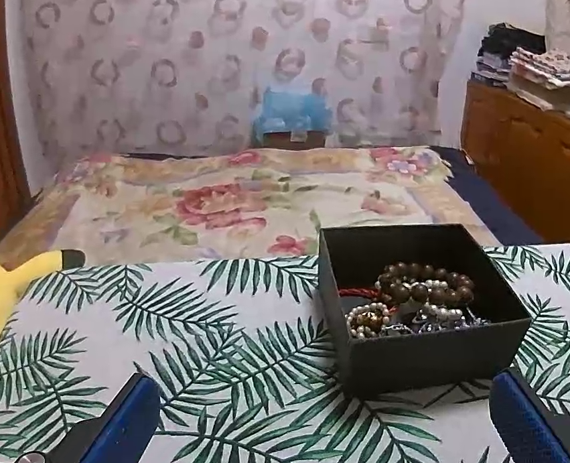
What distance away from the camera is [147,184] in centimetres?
128.9

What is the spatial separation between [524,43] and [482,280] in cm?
202.5

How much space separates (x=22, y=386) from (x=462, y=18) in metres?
2.365

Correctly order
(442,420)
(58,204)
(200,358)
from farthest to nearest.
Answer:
(58,204) > (200,358) > (442,420)

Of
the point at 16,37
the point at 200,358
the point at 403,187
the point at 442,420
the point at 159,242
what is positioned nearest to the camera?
the point at 442,420

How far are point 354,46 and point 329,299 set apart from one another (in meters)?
1.964

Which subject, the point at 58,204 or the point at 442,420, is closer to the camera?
the point at 442,420

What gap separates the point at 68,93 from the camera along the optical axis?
188.6 centimetres

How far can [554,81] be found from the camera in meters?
1.365

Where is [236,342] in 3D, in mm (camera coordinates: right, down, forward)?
(-38, 84, 304)

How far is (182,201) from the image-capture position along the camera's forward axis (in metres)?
1.185

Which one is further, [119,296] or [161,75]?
[161,75]

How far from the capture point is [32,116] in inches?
75.19

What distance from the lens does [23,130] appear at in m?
1.935

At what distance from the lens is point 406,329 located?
29.2cm

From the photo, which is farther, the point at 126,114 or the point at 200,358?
the point at 126,114

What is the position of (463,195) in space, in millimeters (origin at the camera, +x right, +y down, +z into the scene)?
(563, -121, 1224)

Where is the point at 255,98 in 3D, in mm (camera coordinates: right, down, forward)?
(-160, -687, 2052)

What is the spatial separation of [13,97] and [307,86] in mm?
1633

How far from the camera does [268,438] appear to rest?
23.1 centimetres

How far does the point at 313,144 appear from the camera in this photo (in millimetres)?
1922

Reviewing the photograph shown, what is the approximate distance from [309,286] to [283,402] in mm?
126

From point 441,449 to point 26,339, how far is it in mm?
335
